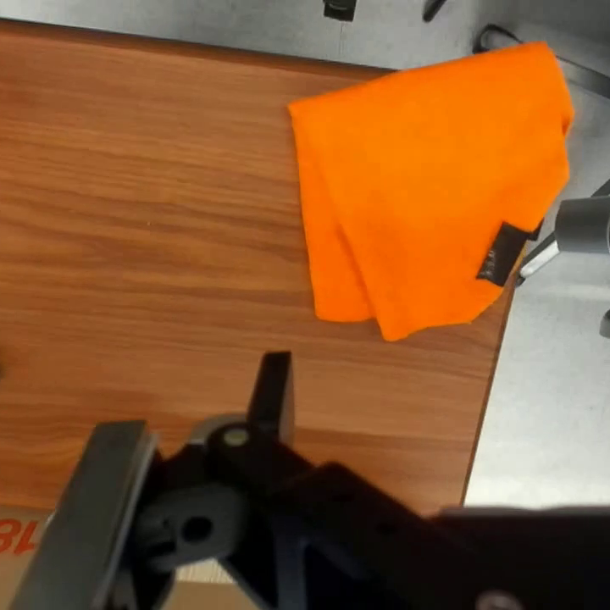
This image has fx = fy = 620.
Q: What's the actual width across the orange cloth? Answer in m. Answer in a sentence.
A: The breadth of the orange cloth is about 0.166 m.
Q: How far off is the orange cloth from whoever took this picture? Answer in m. Answer in a sentence.
A: The z-distance from the camera to the orange cloth is 0.377 m.
